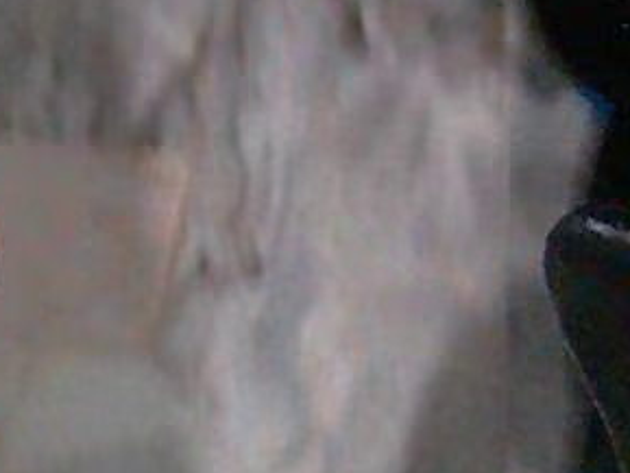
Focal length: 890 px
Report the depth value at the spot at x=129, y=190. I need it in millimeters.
823

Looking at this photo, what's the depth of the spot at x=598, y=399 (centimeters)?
9.7

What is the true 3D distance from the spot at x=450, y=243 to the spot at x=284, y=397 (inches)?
8.2

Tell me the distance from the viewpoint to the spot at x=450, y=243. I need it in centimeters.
82.5

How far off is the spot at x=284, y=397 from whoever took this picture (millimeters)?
754

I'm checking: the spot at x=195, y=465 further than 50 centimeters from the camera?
yes

